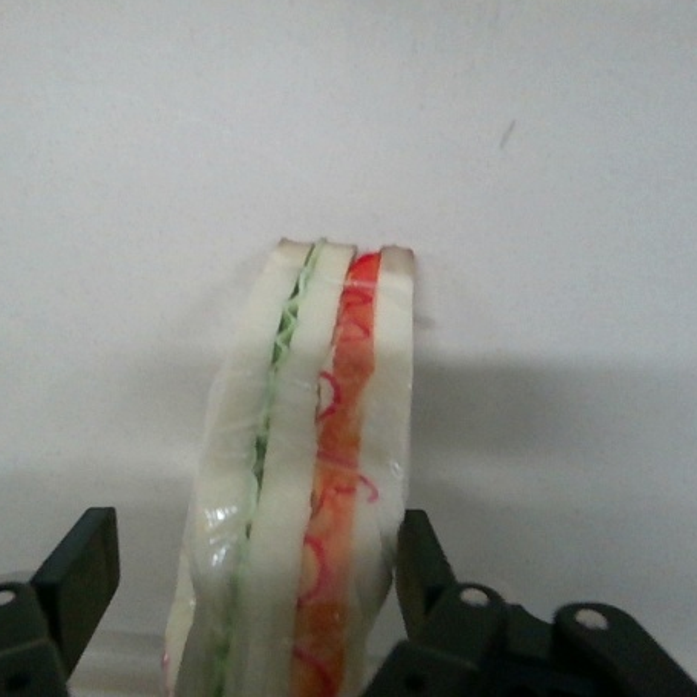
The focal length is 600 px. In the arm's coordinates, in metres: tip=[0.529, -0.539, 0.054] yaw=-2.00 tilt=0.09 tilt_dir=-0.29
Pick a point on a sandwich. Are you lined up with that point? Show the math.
Sandwich: pixel (301, 483)
Spot straight below the gripper: (260, 527)
Error right in the picture ≈ 0.011 m
Error up in the picture ≈ 0.018 m
Picture right, in the arm's axes = (cos(yaw), sin(yaw)) = (cos(-2.00), sin(-2.00)) = (-0.416, -0.909)
Picture up, in the arm's axes = (-sin(yaw), cos(yaw)) = (0.909, -0.416)
Move = error right × picture right + error up × picture up = 0.011 × (-0.416, -0.909) + 0.018 × (0.909, -0.416) = (0.012, -0.017) m
Target = tip + move = (0.529, -0.539) + (0.012, -0.017) = (0.541, -0.556) m
Distance to move = √(0.012² + (-0.017)²) = 0.021 m
Lined up (within 0.02 m)? 0.021 ≥ 0.02, so no
